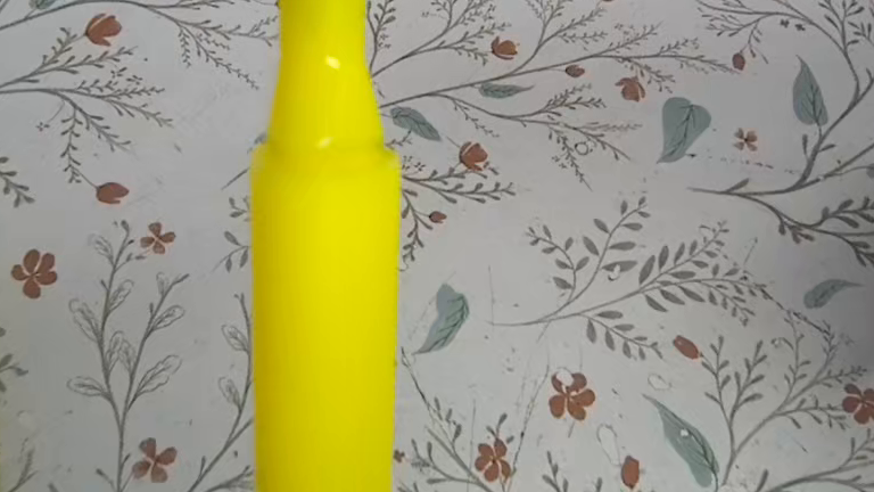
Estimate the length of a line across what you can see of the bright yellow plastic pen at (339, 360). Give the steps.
True span ≈ 1.4 cm
Opposite edges: (254, 360), (395, 360)
Span in the image = 395 − 254 = 141 px
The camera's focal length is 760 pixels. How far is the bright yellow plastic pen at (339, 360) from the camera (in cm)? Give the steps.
Distance = focal length × true span ÷ span in the image = 760 × 1.4 ÷ 141 = 7.5 cm
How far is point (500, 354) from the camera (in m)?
0.275
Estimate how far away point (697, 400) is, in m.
0.270
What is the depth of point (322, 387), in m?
0.073
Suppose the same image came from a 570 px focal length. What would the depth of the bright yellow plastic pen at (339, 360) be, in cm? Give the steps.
Distance = focal length × true span ÷ span in the image = 570 × 1.4 ÷ 141 = 5.7 cm
